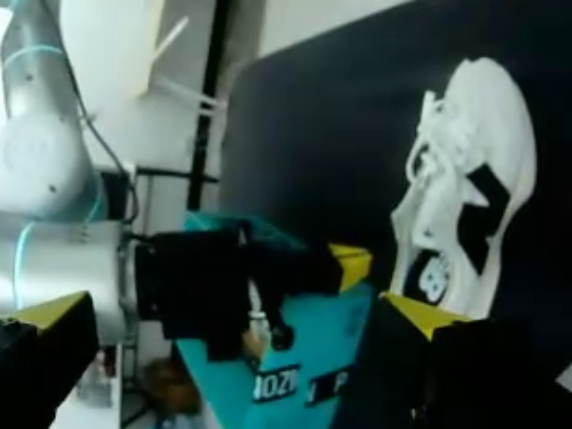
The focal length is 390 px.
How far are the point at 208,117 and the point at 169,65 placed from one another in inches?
22.99

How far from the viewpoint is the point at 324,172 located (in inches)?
25.65

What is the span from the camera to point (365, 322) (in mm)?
545

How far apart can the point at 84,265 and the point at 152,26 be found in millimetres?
2786

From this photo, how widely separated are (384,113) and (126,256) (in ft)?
1.347

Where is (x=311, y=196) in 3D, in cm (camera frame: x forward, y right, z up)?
(68.1, 4.5, 3.0)

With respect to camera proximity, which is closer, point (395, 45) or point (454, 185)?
point (454, 185)

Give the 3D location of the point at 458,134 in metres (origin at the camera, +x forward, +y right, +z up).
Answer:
(0.342, 0.166, 0.070)

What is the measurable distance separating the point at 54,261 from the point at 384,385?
44.6 centimetres

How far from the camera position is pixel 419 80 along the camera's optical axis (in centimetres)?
47.5

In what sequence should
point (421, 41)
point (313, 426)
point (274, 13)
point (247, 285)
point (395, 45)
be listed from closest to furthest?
point (247, 285)
point (421, 41)
point (395, 45)
point (313, 426)
point (274, 13)

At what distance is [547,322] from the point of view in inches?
12.43

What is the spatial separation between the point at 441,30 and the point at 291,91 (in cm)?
37.9

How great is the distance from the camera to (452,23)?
41.9 centimetres

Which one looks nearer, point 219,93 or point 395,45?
point 395,45

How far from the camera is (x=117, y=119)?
9.513 ft

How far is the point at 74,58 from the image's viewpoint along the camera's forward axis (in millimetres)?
2599

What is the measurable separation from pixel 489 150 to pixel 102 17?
3.234m

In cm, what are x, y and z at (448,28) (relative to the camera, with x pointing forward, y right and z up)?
(42.5, 21.4, 22.4)

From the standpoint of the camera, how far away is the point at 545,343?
314mm

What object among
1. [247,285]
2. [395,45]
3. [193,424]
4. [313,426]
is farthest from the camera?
[193,424]

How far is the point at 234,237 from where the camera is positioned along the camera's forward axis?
30.8cm
